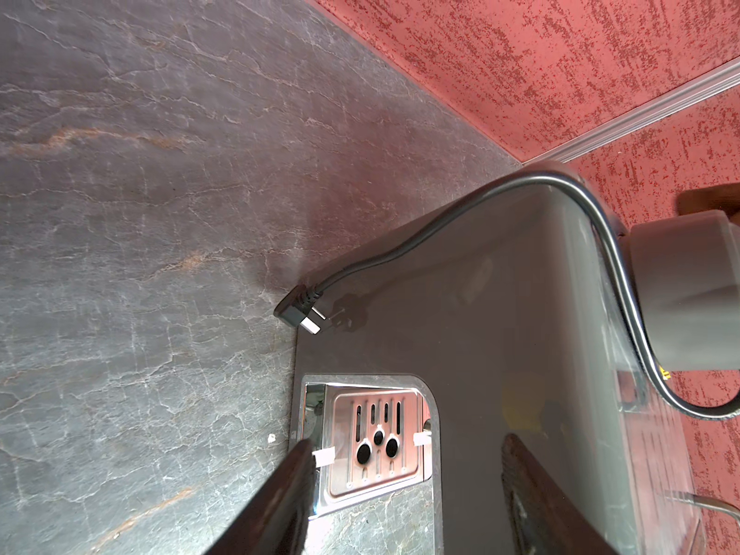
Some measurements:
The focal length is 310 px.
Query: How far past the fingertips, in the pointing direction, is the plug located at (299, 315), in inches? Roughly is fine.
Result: ~6 inches
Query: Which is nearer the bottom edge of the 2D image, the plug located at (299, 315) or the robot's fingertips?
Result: The robot's fingertips
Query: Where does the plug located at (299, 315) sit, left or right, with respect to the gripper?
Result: Left
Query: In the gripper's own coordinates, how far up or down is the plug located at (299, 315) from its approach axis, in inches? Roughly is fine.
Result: Down: 2 inches
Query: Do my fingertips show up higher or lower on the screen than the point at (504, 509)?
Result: Higher
